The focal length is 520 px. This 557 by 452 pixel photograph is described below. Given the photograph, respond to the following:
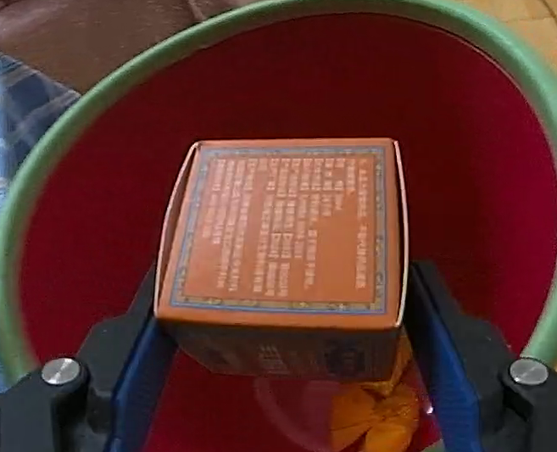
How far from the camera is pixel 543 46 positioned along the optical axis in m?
0.973

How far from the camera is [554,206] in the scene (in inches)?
6.74

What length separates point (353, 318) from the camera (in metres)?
0.094

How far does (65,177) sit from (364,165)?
0.180 m

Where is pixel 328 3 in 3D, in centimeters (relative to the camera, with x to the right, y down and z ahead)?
(2.5, -11.1, 24.4)

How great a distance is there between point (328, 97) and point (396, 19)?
67 millimetres

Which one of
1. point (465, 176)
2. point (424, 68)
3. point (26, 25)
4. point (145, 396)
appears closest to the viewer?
point (145, 396)

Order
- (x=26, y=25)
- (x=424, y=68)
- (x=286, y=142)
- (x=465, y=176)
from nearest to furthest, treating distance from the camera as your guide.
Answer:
(x=286, y=142), (x=424, y=68), (x=465, y=176), (x=26, y=25)

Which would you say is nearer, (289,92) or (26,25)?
(289,92)

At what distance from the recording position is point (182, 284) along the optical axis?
0.103m

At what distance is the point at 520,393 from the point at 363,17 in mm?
212

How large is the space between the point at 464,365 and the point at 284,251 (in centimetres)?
4.1

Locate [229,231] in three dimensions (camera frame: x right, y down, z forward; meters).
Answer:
(-0.010, 0.001, 0.107)

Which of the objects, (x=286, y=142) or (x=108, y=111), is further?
(x=108, y=111)

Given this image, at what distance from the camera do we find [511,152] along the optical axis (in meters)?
0.212

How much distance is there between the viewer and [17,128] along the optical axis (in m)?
0.354

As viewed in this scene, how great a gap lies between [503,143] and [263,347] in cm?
16.6

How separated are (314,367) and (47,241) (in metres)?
0.163

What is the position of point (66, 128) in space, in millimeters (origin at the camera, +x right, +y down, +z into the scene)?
(-105, -45, 240)

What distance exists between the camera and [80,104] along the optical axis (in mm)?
247

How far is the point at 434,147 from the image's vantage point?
0.277m

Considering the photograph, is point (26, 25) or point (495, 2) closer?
point (26, 25)

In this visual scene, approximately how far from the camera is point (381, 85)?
0.877ft
